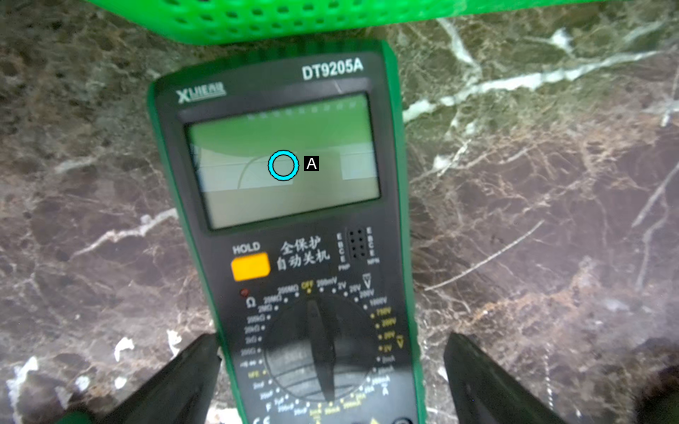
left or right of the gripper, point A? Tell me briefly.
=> I'd say left.
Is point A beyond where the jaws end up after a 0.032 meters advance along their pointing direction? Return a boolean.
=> False
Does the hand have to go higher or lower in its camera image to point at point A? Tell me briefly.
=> Shift up.
